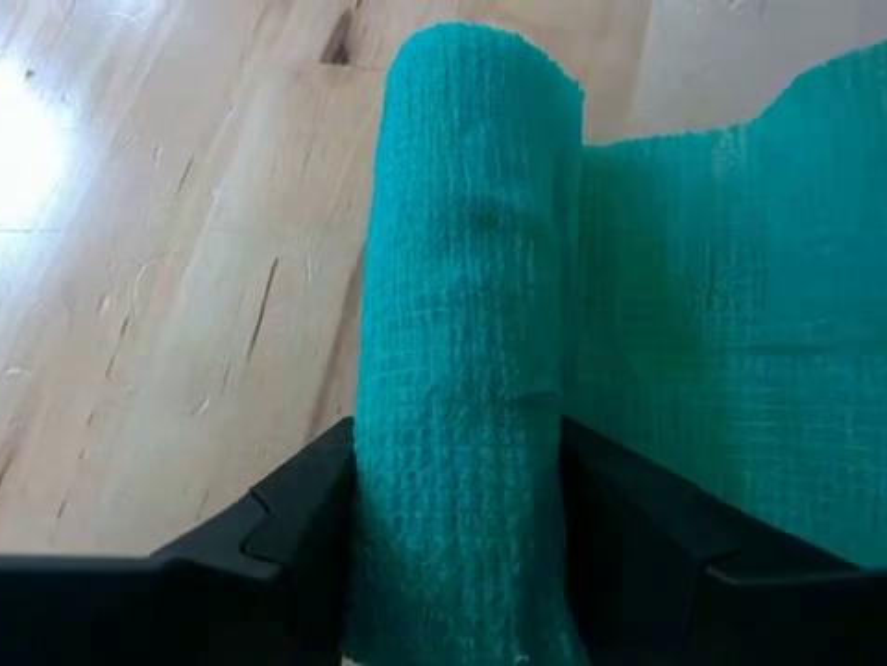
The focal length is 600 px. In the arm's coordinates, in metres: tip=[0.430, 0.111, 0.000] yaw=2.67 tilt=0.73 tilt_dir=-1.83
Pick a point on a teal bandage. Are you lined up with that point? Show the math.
Teal bandage: at (470, 333)
Where the gripper would land if lowered vertically: (445, 442)
Gap right in the picture ≈ 0.006 m
Gap up in the picture ≈ 0.010 m
Picture right, in the arm's axes = (cos(yaw), sin(yaw)) = (cos(2.67), sin(2.67)) = (-0.891, 0.454)
Picture up, in the arm's axes = (-sin(yaw), cos(yaw)) = (-0.454, -0.891)
Move = gap right * picture right + gap up * picture up = 0.006 * (-0.891, 0.454) + 0.010 * (-0.454, -0.891) = (-0.010, -0.006) m
Goal = tip + move = (0.430, 0.111) + (-0.010, -0.006) = (0.420, 0.105) m
Length of the move = sqrt((-0.010)^2 + (-0.006)^2) = 0.012 m
Lined up (within 0.02 m)? 0.012 < 0.02, so yes
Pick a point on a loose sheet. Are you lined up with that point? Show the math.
Loose sheet: at (795, 317)
Where the gripper would land if lowered vertically: (445, 442)
Gap right in the picture ≈ 0.063 m
Gap up in the picture ≈ 0.020 m
Picture right, in the arm's axes = (cos(yaw), sin(yaw)) = (cos(2.67), sin(2.67)) = (-0.891, 0.454)
Picture up, in the arm's axes = (-sin(yaw), cos(yaw)) = (-0.454, -0.891)
Move = gap right * picture right + gap up * picture up = 0.063 * (-0.891, 0.454) + 0.020 * (-0.454, -0.891) = (-0.065, 0.011) m
Goal = tip + move = (0.430, 0.111) + (-0.065, 0.011) = (0.365, 0.122) m
Length of the move = sqrt((-0.065)^2 + 0.011^2) = 0.066 m
Lined up (within 0.02 m)? 0.066 >= 0.02, so no
